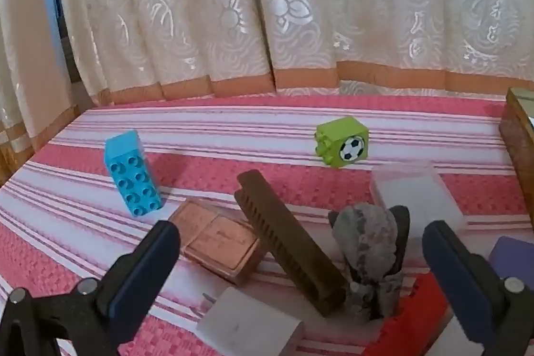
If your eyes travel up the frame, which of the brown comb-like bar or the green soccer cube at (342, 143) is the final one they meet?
the green soccer cube

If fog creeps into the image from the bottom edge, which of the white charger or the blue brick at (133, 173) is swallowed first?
the white charger

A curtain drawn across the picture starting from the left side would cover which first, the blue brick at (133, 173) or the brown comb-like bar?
the blue brick

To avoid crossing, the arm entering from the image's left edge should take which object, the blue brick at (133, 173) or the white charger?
the blue brick

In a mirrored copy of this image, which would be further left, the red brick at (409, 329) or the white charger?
the red brick

